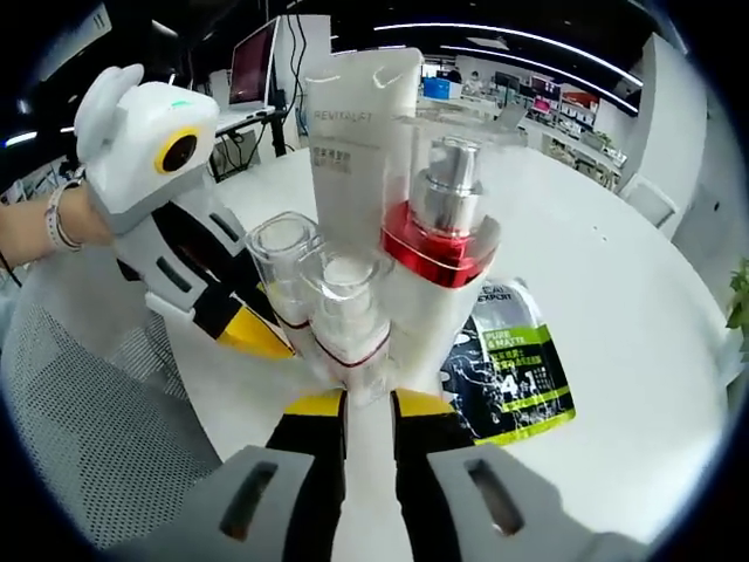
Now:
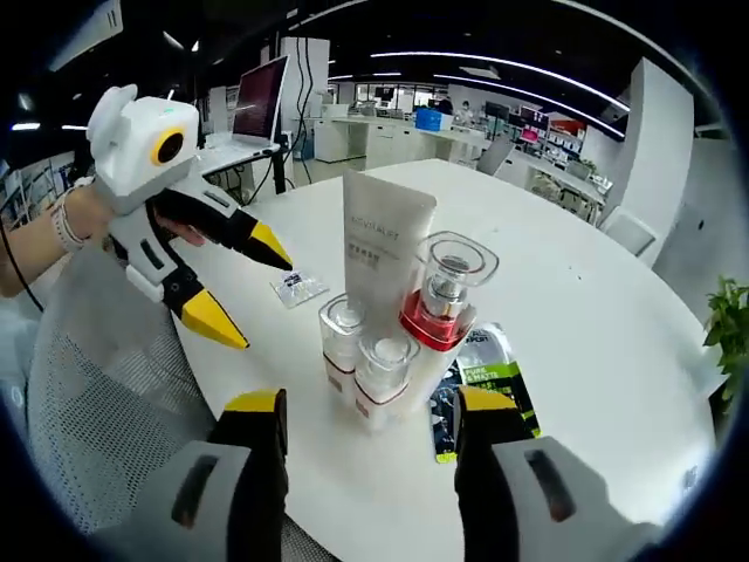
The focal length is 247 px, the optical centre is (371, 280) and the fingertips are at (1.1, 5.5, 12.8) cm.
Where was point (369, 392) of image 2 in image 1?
[334, 351]
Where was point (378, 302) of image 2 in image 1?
[353, 218]
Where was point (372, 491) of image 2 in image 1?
[365, 484]
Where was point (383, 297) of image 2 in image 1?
[359, 210]
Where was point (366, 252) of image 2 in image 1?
[335, 152]
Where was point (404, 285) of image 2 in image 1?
[384, 184]
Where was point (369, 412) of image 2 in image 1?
[346, 383]
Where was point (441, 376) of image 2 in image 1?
[454, 335]
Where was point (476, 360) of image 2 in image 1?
[499, 321]
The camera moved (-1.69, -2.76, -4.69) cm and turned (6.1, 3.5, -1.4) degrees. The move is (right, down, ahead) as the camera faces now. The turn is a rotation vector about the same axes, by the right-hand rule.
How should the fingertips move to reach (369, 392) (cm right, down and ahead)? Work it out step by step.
Match in image 1: (334, 351)
Lens distortion: small
Without the rotation = (334, 351) rotated by (-6.1, -3.5, 1.4) degrees = (315, 380)
Disparity in x = 315 - 369 = -54 px
Pixels from centre = 315 - 371 = -56 px
Depth = (focal length × move right - pixels from centre × move ahead) / disparity = (247 × (-1.69) - (-56) × (-4.69)) / (-54) = (-417.43 - 262.64) / (-54) = -680.07 / (-54) = 12.6 cm
Right of the camera ≈ -0.1 cm
Down from the camera ≈ 6.1 cm
From the fingertips = (right, down, depth) - fingertips = (-0.1, 6.1, 12.6) - (1.1, 5.5, 12.8) = (-1.2, 0.6, -0.2) cm
If I closed now, would that point be between the fingertips? yes
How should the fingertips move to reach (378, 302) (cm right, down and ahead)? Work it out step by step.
Match in image 1: (353, 218)
Lens distortion: small
Without the rotation = (353, 218) rotated by (-6.1, -3.5, 1.4) degrees = (339, 244)
Disparity in y = 244 - 302 = -58 px
Pixels from centre = 244 - 280 = -36 px
Depth = (focal length × move down - pixels from centre × move ahead) / disparity = (247 × (-2.76) - (-36) × (-4.69)) / (-58) = (-681.72 - 168.84) / (-58) = -850.56 / (-58) = 14.7 cm
Right of the camera = (x - centre x) × depth / focal length = (378 - 371) × 14.7 / 247 = 0.4 cm
Down from the camera = (y - centre y) × depth / focal length = (302 - 280) × 14.7 / 247 = 1.3 cm
From the fingertips = (right, down, depth) - fingertips = (0.4, 1.3, 14.7) - (1.1, 5.5, 12.8) = (-0.7, -4.2, 1.9) cm
If I closed now, would that point be between the fingertips? no
